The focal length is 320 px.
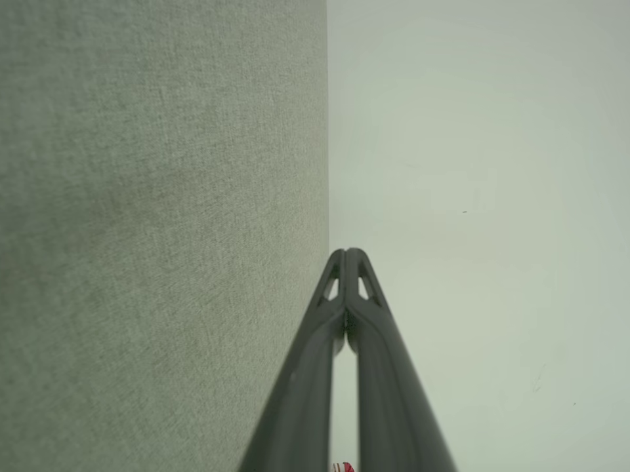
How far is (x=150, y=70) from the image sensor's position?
117mm

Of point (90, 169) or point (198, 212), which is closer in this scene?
point (90, 169)

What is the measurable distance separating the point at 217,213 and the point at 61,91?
0.081 m

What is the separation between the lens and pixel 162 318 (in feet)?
0.435

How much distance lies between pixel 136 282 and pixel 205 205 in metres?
0.047

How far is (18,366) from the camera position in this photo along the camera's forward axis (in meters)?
0.087

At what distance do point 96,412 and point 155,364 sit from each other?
2.7 centimetres

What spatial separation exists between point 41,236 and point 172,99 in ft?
0.222

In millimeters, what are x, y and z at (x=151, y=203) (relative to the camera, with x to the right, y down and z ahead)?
(-61, -12, 123)

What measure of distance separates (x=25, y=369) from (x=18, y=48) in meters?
0.085

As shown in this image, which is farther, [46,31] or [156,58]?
[156,58]

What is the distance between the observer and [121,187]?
111mm

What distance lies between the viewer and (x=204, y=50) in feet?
0.470

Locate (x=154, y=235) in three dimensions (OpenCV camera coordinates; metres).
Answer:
(-0.061, 0.000, 0.126)

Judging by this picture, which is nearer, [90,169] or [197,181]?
[90,169]

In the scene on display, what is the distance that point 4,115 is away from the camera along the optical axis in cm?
8.0

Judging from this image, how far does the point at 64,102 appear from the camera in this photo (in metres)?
0.093

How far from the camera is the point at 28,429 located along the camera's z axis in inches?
3.51

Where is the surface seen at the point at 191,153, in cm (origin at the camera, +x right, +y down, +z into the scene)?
(-5.3, -3.5, 14.1)

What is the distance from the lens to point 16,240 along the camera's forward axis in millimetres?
85
